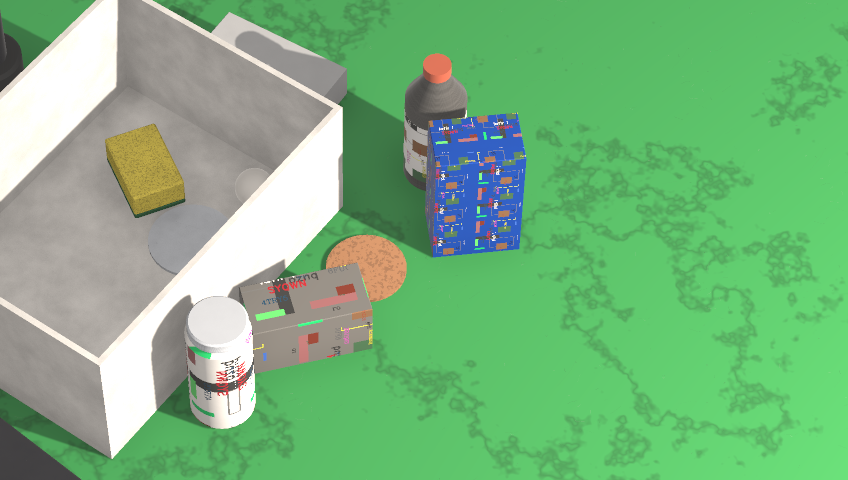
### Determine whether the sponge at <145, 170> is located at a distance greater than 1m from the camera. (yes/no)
yes

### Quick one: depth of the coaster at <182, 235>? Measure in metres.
3.01m

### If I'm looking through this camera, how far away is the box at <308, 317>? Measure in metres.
2.87m

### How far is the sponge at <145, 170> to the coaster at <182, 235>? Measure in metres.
0.08m

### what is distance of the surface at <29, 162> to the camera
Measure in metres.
3.03m

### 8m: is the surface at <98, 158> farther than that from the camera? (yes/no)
no

